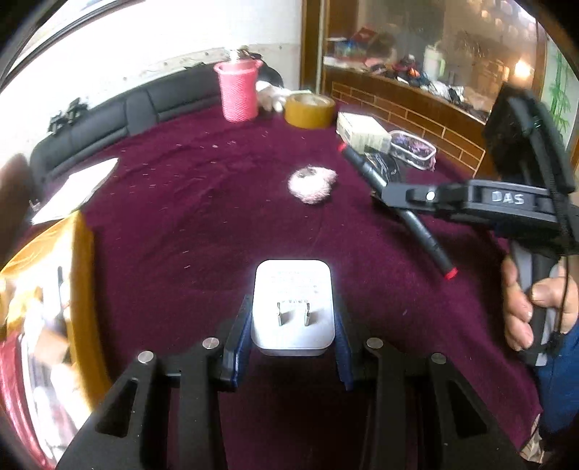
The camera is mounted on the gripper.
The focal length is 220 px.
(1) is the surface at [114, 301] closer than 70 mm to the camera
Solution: No
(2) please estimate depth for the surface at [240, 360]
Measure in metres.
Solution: Depth: 0.075 m.
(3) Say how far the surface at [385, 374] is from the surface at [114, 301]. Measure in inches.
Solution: Straight line: 8.7 in.
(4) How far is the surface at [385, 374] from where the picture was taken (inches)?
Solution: It's 2.3 in away.
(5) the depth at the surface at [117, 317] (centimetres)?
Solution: Roughly 14.8 cm from the viewpoint.
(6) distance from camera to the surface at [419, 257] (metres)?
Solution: Close to 0.200 m.
